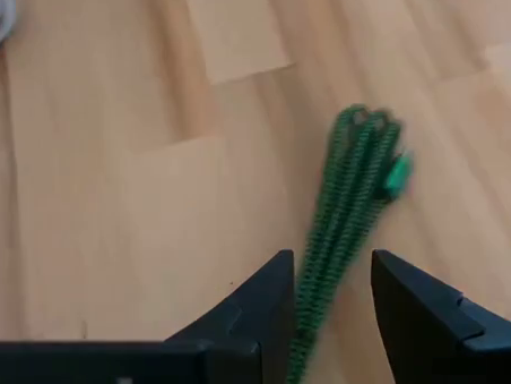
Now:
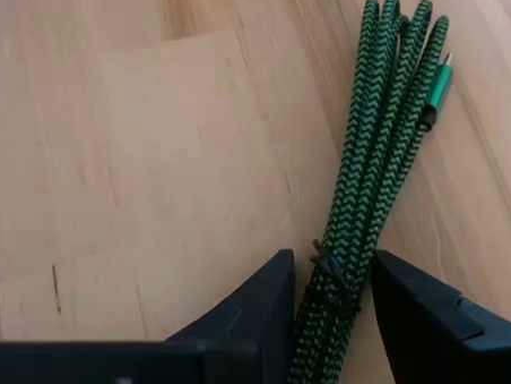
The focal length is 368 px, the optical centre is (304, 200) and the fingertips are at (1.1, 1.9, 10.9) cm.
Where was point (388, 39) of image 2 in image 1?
[353, 138]
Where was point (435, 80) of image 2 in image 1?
[390, 170]
